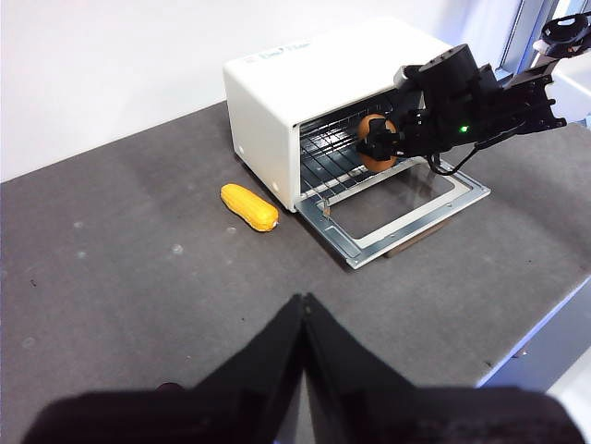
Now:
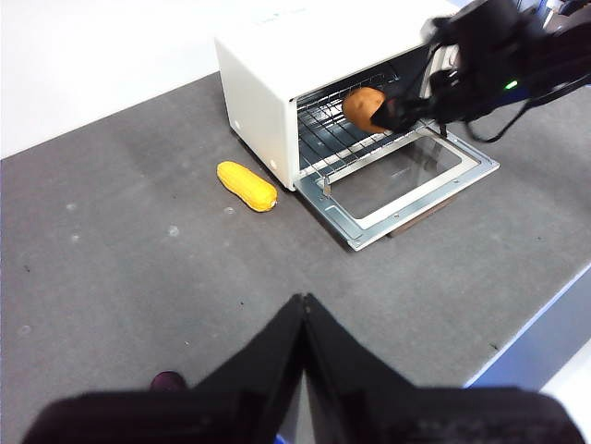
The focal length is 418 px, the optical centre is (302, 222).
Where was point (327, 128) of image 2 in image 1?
[327, 154]
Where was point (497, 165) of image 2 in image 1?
[488, 191]
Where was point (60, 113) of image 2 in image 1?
[71, 136]
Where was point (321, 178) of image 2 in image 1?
[322, 200]
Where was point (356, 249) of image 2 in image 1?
[355, 267]
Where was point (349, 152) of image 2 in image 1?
[348, 176]
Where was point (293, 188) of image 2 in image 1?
[294, 209]
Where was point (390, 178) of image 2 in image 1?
[386, 202]
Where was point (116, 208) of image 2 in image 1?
[122, 227]
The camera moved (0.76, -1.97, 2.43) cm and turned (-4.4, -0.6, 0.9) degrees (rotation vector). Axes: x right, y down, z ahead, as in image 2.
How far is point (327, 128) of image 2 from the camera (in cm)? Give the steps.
Same point in image 1: (327, 154)
Lens distortion: small
With the camera's turn undone = (327, 154) rotated by (4.4, 0.6, -0.9) degrees = (330, 120)
Shift in y = 120 - 128 = -8 px, too small to triangulate
Depth by eye ≈ 75.7 cm
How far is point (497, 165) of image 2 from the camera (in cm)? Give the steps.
Same point in image 1: (488, 191)
Lens distortion: small
With the camera's turn undone = (488, 191) rotated by (4.4, 0.6, -0.9) degrees = (494, 155)
Shift in y = 155 - 165 = -10 px
Pixels from centre = 155 - 222 = -67 px
Depth = (focal length * move down - pixels from centre * move ahead) / shift = (418 * (-1.97) - (-67) * 2.43) / (-10) = (-823.46 - (-162.81)) / (-10) = -660.65 / (-10) = 66.1 cm
